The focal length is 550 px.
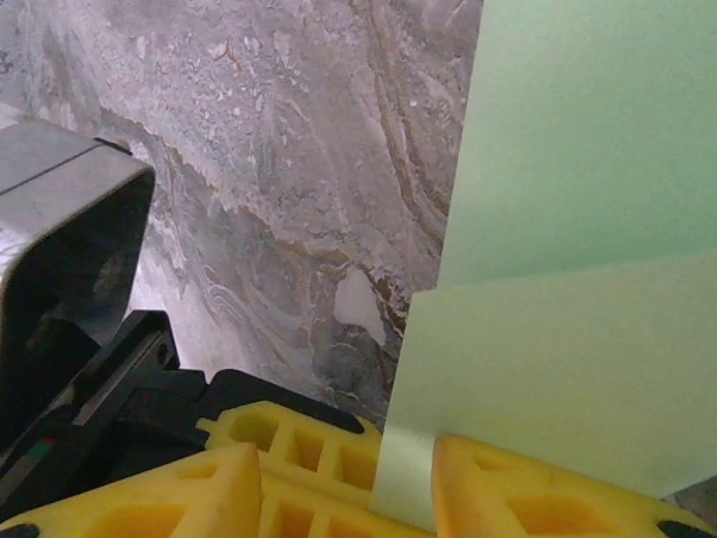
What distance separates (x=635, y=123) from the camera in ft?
0.262

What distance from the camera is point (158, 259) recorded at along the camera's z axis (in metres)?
0.270

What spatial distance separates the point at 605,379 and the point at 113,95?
0.960 feet

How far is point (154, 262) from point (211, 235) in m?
0.078

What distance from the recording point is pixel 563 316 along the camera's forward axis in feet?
0.251

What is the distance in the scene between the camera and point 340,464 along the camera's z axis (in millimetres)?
126

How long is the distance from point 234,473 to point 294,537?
0.042 meters

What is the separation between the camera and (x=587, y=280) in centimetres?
7.5

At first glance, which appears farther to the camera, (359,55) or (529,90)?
(359,55)

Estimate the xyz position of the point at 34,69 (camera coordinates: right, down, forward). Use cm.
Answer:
(-28.8, -17.8, 46.9)

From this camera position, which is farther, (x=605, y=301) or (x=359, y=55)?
(x=359, y=55)

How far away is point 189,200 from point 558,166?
170 millimetres

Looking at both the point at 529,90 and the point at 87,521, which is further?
the point at 529,90

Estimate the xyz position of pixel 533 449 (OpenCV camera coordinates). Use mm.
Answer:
(27, 28, 84)

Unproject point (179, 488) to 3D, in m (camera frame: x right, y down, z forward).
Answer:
(-0.024, 0.029, 0.073)

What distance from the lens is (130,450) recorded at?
0.394 ft

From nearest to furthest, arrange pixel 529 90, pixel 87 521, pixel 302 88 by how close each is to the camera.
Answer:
1. pixel 87 521
2. pixel 529 90
3. pixel 302 88

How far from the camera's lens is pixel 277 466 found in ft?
0.388

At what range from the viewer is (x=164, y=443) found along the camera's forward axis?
120mm

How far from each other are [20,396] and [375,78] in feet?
0.312

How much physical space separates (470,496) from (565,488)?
0.013 meters

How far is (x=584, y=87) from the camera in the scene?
8.5 centimetres

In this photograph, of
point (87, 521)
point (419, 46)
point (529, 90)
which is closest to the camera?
point (87, 521)
